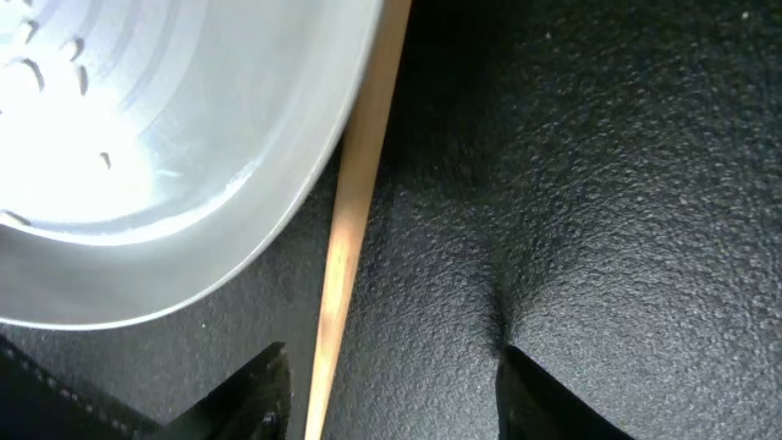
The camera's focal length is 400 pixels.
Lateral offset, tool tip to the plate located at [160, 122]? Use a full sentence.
The lateral move that lines the hand up with the plate is 5.0 cm to the left.

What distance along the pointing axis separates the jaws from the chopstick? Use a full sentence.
The forward distance from the fingertips along the gripper's pointing direction to the chopstick is 1.1 cm.

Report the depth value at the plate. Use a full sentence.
In this image, the depth of the plate is roughly 8.7 cm.

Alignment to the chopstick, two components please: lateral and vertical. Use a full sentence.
For a straight-on approach to the chopstick, shift the end effector 0.7 cm to the left and 3.6 cm up.

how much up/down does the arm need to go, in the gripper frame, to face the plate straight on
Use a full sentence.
To bring the jaws onto the plate vertically in the wrist view, the gripper should travel 5.4 cm up.

